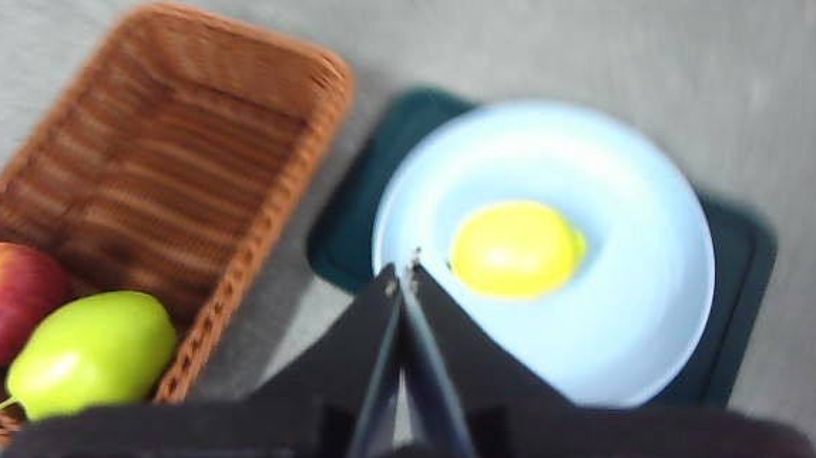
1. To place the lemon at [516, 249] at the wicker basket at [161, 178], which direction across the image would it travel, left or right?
left
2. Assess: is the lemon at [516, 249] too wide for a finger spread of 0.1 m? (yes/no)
no
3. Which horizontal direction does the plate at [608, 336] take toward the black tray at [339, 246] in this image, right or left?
left
